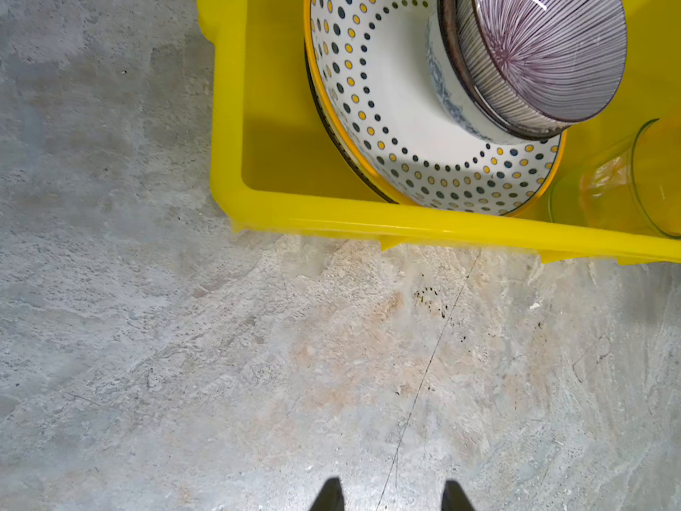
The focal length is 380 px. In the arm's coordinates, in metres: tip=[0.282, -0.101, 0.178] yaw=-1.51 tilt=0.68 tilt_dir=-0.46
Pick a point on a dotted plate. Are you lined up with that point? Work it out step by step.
Dotted plate: pixel (385, 108)
Spot straight below the gripper: (288, 390)
Offset right in the image: about 0.053 m
Offset up in the image: about 0.175 m
Image right, in the arm's axes = (cos(yaw), sin(yaw)) = (cos(-1.51), sin(-1.51)) = (0.061, -0.998)
Image up, in the arm's axes = (-sin(yaw), cos(yaw)) = (0.998, 0.061)
Move = offset right * image right + offset up * image up = 0.053 * (0.061, -0.998) + 0.175 * (0.998, 0.061) = (0.178, -0.042) m
Goal = tip + move = (0.282, -0.101) + (0.178, -0.042) = (0.460, -0.143) m
Distance to move = sqrt(0.178^2 + (-0.042)^2) = 0.183 m
Lined up (within 0.02 m)? 0.183 >= 0.02, so no
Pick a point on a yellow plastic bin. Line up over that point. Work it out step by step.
Yellow plastic bin: pixel (442, 226)
Spot straight below the gripper: (288, 390)
Offset right in the image: about 0.061 m
Offset up in the image: about 0.087 m
Image right, in the arm's axes = (cos(yaw), sin(yaw)) = (cos(-1.51), sin(-1.51)) = (0.061, -0.998)
Image up, in the arm's axes = (-sin(yaw), cos(yaw)) = (0.998, 0.061)
Move = offset right * image right + offset up * image up = 0.061 * (0.061, -0.998) + 0.087 * (0.998, 0.061) = (0.091, -0.056) m
Goal = tip + move = (0.282, -0.101) + (0.091, -0.056) = (0.373, -0.157) m
Distance to move = sqrt(0.091^2 + (-0.056)^2) = 0.107 m
Lined up before the move (within 0.02 m)? 0.107 >= 0.02, so no
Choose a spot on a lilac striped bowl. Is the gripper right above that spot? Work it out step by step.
Lilac striped bowl: pixel (542, 32)
Spot straight below the gripper: (288, 390)
Offset right in the image: about 0.147 m
Offset up in the image: about 0.219 m
Image right, in the arm's axes = (cos(yaw), sin(yaw)) = (cos(-1.51), sin(-1.51)) = (0.061, -0.998)
Image up, in the arm's axes = (-sin(yaw), cos(yaw)) = (0.998, 0.061)
Move = offset right * image right + offset up * image up = 0.147 * (0.061, -0.998) + 0.219 * (0.998, 0.061) = (0.228, -0.133) m
Goal = tip + move = (0.282, -0.101) + (0.228, -0.133) = (0.510, -0.234) m
Distance to move = sqrt(0.228^2 + (-0.133)^2) = 0.264 m
Lined up (within 0.02 m)? 0.264 >= 0.02, so no
